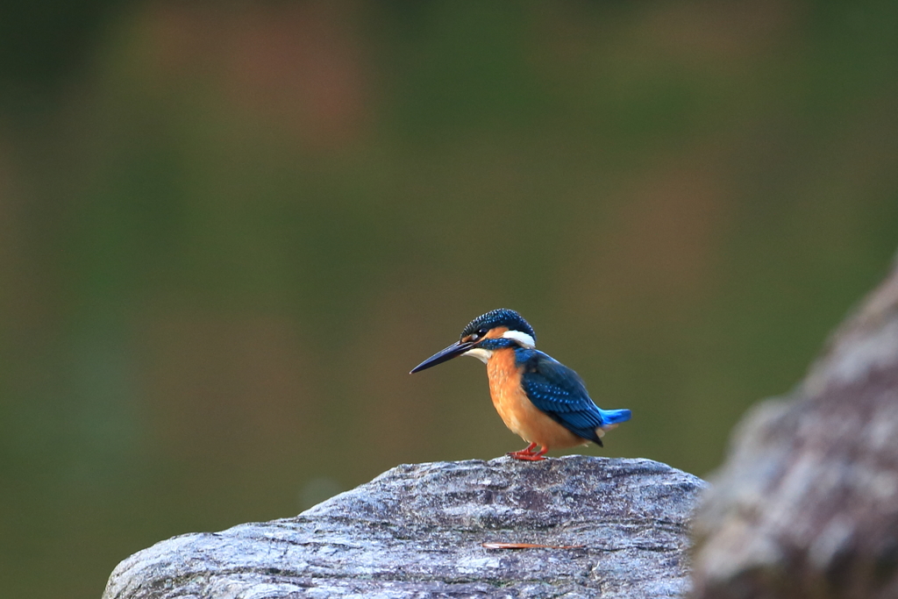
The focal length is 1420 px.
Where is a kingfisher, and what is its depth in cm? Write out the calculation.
Position in the image: (530, 385)
Edges: (464, 328), (601, 445)
Apparent span = sqrt((601 - 464)^2 + (445 - 328)^2) = 180 px
Physical span ≈ 9.7 cm
Distance from the camera = focal length * physical span / apparent span = 1420 * 9.7 / 180 = 76.5 cm
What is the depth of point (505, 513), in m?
0.689
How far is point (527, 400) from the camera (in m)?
0.761
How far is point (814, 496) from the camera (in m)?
0.434
